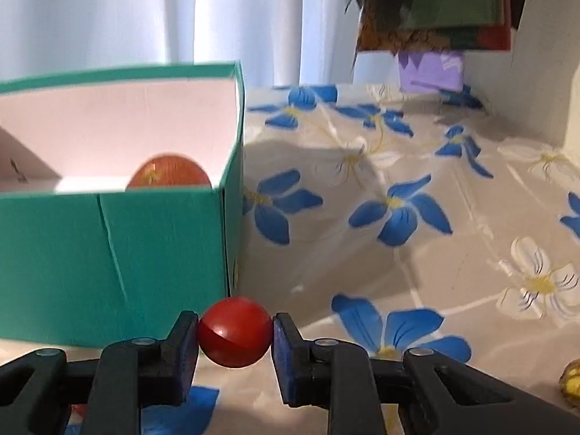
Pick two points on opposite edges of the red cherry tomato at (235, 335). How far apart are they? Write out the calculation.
True span ≈ 2.2 cm
Endpoints: (235, 297), (235, 368)
Apparent span = 368 - 297 = 71 px
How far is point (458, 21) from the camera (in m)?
0.312
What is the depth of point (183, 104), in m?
0.358
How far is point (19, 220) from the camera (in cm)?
18.4
